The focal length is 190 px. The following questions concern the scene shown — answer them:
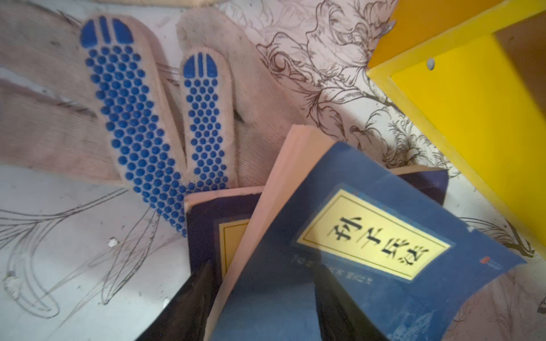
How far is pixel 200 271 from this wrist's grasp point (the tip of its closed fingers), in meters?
0.029

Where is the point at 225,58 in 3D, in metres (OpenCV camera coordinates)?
(-0.019, -0.054, 0.102)

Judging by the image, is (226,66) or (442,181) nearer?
(226,66)

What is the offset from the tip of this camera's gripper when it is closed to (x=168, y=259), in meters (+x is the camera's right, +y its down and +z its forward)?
(-0.051, -0.002, 0.014)

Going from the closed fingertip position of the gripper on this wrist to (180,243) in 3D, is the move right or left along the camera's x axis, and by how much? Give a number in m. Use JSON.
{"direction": "left", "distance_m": 0.046}

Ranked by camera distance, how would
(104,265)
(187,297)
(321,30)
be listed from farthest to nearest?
(321,30)
(104,265)
(187,297)

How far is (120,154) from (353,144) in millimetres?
147

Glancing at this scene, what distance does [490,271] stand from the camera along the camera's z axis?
5.25 inches

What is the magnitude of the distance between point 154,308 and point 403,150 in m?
0.209

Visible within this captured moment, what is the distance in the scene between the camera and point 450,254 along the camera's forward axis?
0.371 feet

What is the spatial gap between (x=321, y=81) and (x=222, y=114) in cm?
7.8

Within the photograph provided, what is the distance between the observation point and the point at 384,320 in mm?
116

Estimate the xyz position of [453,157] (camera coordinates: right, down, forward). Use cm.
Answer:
(17.7, -0.8, 17.7)

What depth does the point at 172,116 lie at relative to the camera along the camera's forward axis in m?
0.097

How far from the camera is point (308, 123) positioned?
133 mm

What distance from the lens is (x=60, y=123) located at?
0.282 ft

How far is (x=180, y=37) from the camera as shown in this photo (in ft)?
0.332

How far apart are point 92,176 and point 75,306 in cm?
6.1

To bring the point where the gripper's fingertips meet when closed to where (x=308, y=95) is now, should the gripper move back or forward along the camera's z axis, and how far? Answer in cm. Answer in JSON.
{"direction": "forward", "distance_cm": 3.8}

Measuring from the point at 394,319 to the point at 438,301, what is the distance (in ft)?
0.124

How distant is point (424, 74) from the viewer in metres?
0.151

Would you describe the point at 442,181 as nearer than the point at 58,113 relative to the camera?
No

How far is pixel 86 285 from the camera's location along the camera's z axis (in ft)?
0.315

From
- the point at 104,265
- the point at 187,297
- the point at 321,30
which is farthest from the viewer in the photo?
the point at 321,30

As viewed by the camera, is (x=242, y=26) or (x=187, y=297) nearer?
(x=187, y=297)

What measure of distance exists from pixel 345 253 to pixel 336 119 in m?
0.088

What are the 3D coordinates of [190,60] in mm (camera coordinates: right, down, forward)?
(-35, -49, 95)
